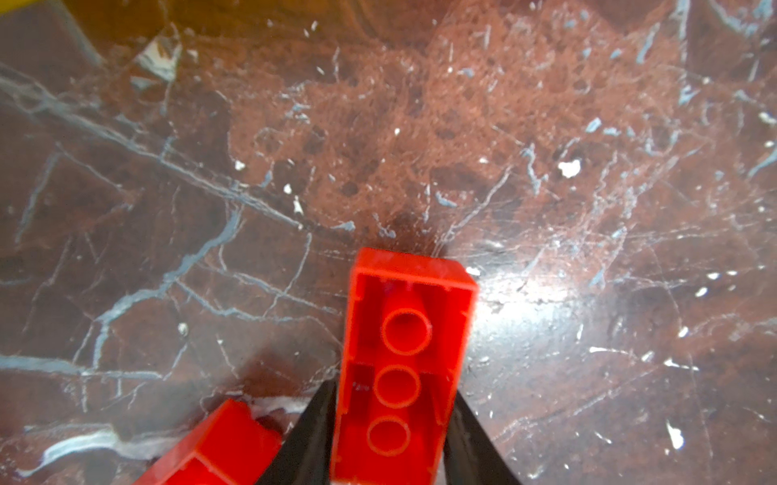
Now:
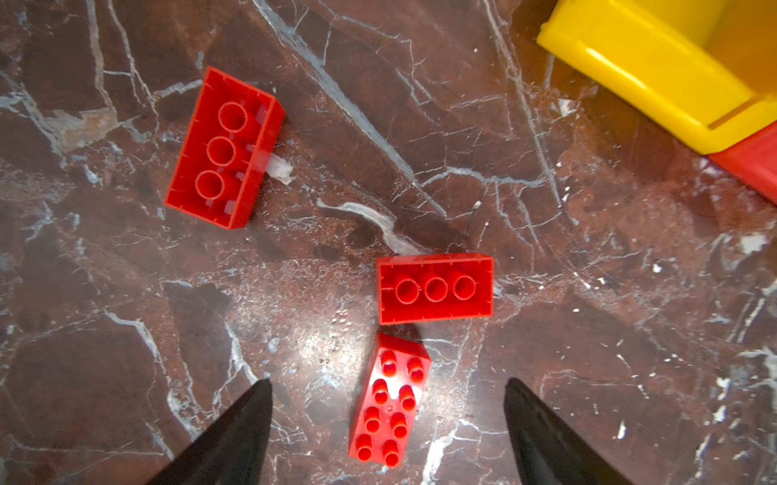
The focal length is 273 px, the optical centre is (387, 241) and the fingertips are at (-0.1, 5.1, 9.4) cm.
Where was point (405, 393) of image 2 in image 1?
out of view
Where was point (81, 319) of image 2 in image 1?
out of view
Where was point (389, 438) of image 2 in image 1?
out of view
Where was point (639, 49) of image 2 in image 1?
out of view
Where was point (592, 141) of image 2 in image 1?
[256, 69]
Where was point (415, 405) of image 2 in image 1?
out of view
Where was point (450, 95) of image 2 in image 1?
[0, 225]
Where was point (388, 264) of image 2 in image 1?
out of view
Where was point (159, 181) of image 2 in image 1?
out of view
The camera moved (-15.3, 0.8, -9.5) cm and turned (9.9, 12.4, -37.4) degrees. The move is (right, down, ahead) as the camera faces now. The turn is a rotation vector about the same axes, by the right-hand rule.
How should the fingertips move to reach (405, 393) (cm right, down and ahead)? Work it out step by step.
Same point in image 1: out of view, so can't triangulate
Depth ≈ 15.4 cm
Right of the camera ≈ 1.1 cm
Down from the camera ≈ 8.0 cm
Offset = (right, down, depth) − fingertips = (1.1, 8.0, 15.4) − (-0.1, 5.1, 9.4) = (1.2, 2.9, 6.0) cm
Would closing now pinch that exact spot? no
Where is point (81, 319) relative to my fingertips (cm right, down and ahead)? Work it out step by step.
Same point in image 1: out of view, so can't triangulate
Depth ≈ 15.0 cm
Right of the camera ≈ -16.9 cm
Down from the camera ≈ 4.0 cm
Offset = (right, down, depth) − fingertips = (-16.9, 4.0, 15.0) − (-0.1, 5.1, 9.4) = (-16.8, -1.1, 5.6) cm
Would closing now pinch that exact spot? no
